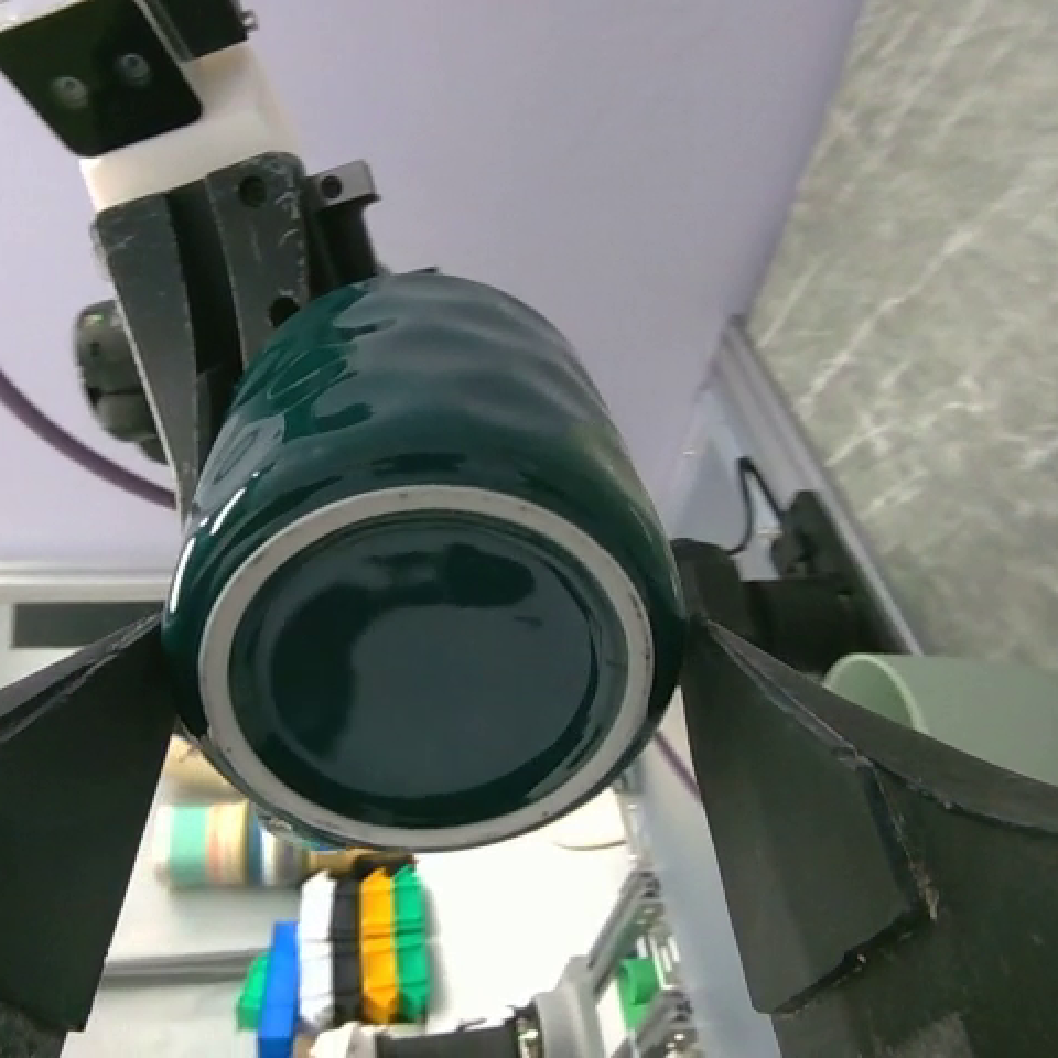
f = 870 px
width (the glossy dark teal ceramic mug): 8 cm
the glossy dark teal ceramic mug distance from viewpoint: 13 cm
